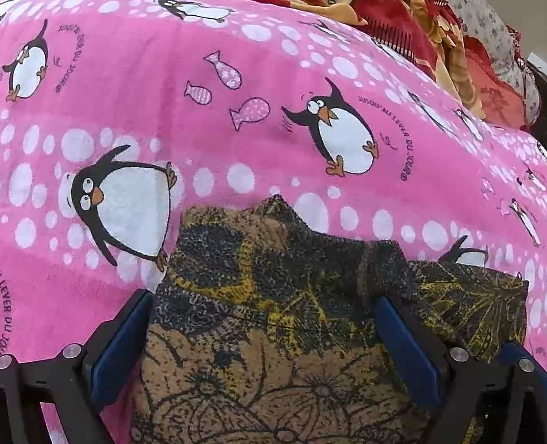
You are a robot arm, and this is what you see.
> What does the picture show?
A gripper is at a dark floral cloth lying on pink fabric printed with cartoon penguins, with more colourful cloths behind.
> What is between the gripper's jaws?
A dark cloth with a brown and yellow floral pattern is between the jaws.
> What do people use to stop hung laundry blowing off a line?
Clothes pegs
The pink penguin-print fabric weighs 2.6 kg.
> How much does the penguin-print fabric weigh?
2.6 kg
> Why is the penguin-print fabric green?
It isn't green; it's pink.
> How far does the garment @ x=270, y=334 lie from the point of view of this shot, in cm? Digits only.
8.8
